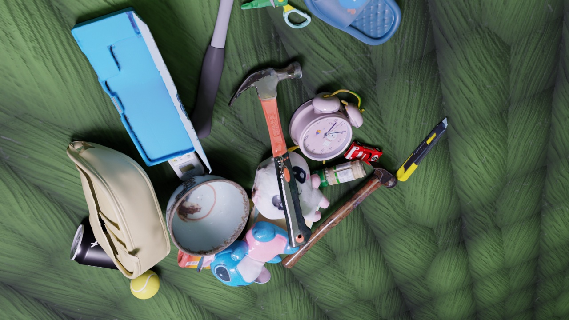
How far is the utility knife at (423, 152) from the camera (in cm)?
90.5
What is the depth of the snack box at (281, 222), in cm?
93.4
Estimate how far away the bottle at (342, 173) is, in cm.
85.9
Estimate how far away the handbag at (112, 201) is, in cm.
71.0
